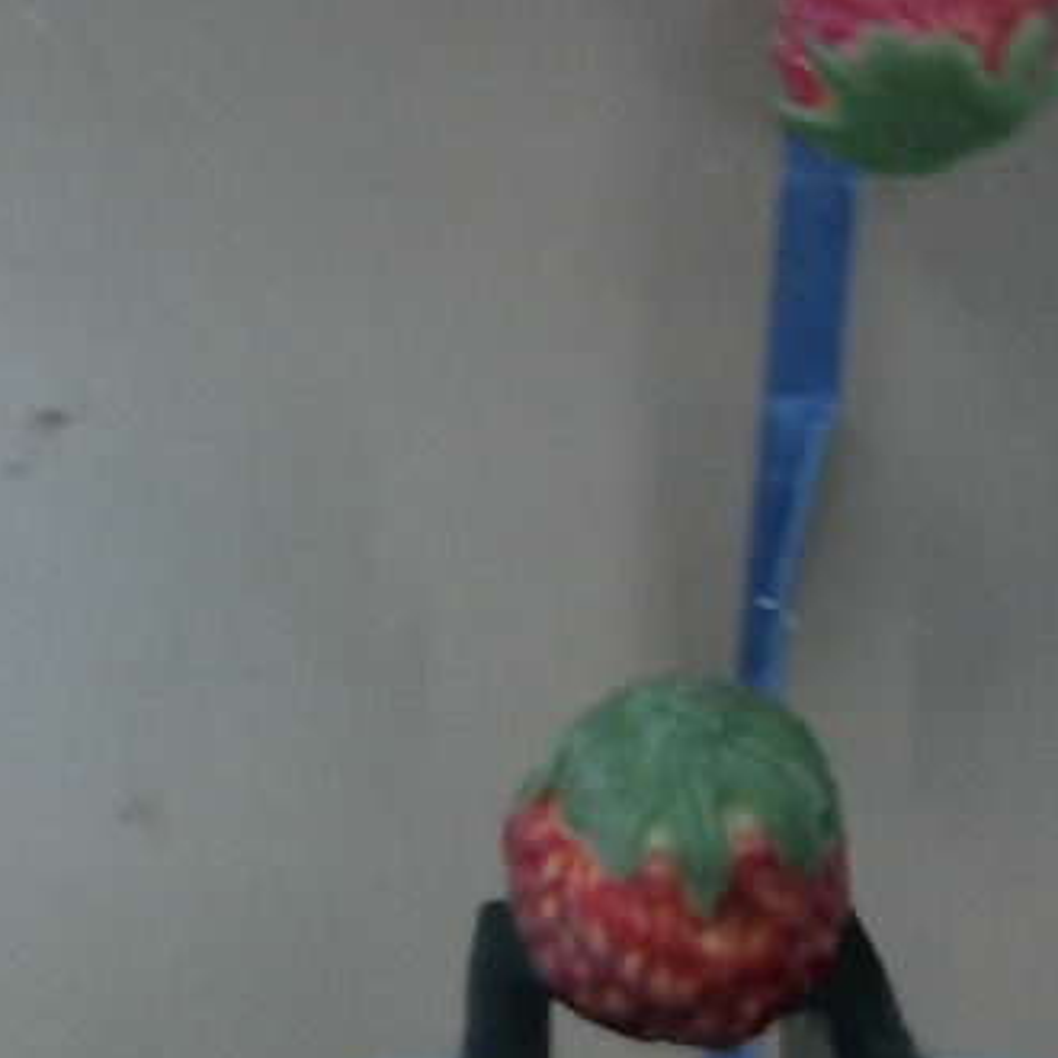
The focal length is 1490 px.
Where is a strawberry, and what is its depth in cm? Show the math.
Location: (671, 841)
Edge pixels: (653, 680), (698, 1043)
Size in the image = √((698 - 653)² + (1043 - 680)²) = 366 px
Physical size ≈ 3.5 cm
Depth = focal length · physical size / size in the image = 1490 · 3.5 / 366 = 14.2 cm
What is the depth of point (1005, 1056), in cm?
20.5
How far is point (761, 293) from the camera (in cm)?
18.2
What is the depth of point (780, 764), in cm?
14.3
